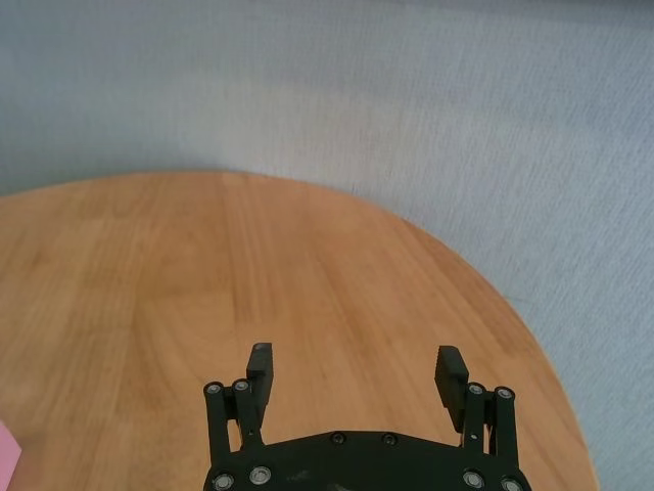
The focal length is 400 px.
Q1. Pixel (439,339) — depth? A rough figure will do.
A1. 31 cm

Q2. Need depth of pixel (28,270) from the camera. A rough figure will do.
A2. 34 cm

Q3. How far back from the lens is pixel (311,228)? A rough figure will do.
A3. 43 cm

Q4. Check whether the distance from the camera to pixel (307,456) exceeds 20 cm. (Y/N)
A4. N

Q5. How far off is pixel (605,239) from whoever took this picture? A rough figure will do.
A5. 47 cm

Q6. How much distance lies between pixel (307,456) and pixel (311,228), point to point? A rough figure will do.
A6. 34 cm

